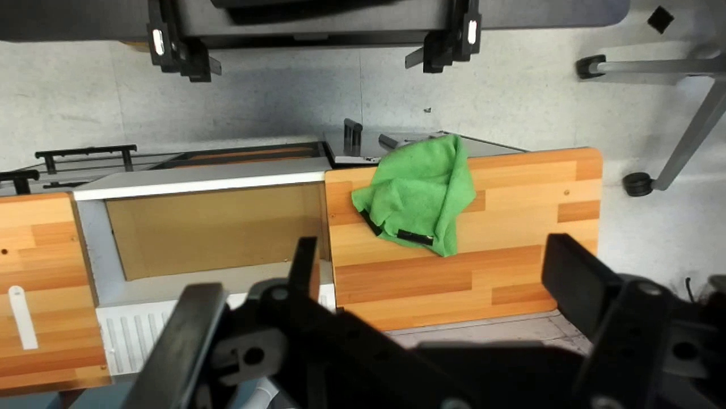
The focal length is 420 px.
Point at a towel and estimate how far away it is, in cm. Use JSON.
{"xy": [420, 190], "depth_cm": 54.0}
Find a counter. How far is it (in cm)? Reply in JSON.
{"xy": [527, 205], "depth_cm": 59.3}
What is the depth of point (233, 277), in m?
0.65
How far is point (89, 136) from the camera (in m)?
1.05
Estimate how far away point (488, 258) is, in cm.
60.7
